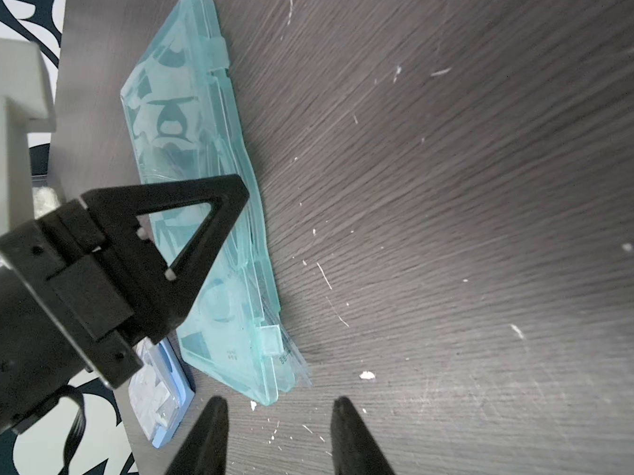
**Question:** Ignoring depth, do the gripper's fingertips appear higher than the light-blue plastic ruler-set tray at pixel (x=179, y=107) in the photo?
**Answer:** No

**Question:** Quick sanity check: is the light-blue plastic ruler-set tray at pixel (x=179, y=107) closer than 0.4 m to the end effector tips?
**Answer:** Yes

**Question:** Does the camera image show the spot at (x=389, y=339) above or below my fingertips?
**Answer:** Above

